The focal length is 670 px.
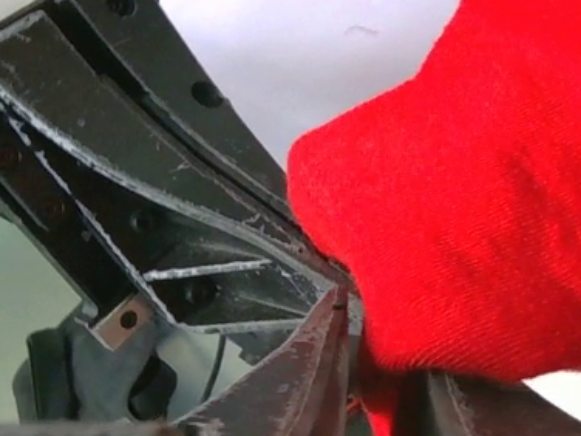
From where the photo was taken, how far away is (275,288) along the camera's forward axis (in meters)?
0.19

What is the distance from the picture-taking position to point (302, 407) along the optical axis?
83mm

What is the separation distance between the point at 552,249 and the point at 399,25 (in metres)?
0.68

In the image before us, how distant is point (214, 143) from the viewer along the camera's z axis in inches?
7.17

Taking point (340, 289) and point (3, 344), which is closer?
point (340, 289)

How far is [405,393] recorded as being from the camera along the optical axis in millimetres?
112

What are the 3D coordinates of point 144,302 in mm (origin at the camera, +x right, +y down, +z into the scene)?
(-45, 27, 219)

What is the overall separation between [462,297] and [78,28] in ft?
0.44

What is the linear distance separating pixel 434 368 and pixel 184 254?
4.55 inches

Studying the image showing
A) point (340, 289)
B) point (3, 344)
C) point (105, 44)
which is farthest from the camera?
point (3, 344)

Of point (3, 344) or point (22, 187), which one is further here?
point (3, 344)

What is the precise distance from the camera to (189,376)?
2.470 feet

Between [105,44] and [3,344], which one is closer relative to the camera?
[105,44]

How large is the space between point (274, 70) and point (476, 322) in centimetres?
69.0

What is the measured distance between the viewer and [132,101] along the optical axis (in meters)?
0.18

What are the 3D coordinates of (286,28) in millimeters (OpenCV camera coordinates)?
(-1, -205, 731)

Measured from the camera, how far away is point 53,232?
0.20 meters

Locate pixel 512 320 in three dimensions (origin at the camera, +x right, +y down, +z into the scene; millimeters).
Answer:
(33, 15, 96)

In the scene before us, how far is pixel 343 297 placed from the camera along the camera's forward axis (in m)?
0.14

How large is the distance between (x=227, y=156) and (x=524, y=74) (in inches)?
3.82

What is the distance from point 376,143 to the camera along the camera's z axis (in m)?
0.12

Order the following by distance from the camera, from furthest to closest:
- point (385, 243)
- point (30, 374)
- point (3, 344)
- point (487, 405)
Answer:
point (3, 344), point (30, 374), point (385, 243), point (487, 405)

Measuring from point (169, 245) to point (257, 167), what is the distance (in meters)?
0.04
